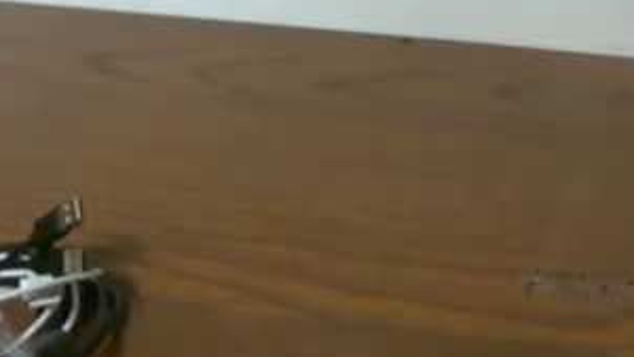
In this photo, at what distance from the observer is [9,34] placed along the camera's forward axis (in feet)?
2.062

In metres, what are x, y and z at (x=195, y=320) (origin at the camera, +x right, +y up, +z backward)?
(-0.056, -0.067, -0.337)

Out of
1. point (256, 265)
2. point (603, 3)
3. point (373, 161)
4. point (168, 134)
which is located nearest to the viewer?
point (256, 265)

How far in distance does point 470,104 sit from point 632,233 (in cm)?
17.0

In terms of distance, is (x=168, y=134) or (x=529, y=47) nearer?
(x=168, y=134)

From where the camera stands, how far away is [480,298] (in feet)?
1.108

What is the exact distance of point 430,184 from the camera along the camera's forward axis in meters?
0.422

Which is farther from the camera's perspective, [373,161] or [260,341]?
[373,161]

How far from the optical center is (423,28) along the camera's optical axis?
0.595 metres

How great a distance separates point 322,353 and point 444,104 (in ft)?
0.818

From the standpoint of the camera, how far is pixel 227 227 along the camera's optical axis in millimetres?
394

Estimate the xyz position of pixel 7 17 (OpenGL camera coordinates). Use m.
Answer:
(-0.278, 0.147, -0.662)

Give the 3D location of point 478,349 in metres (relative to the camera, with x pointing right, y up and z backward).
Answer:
(0.075, -0.079, -0.311)

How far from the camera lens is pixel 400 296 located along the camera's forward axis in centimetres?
34.3

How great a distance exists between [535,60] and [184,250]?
345mm

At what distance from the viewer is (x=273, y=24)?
627mm

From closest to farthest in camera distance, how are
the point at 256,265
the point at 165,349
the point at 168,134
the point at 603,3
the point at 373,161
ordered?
the point at 165,349 → the point at 256,265 → the point at 373,161 → the point at 168,134 → the point at 603,3

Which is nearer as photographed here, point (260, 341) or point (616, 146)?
point (260, 341)

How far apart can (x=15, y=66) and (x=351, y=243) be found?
1.129 ft

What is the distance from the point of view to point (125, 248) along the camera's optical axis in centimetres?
38.4

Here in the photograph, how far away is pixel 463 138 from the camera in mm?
466

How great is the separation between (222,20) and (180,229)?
0.296 metres

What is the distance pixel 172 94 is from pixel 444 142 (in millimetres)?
209
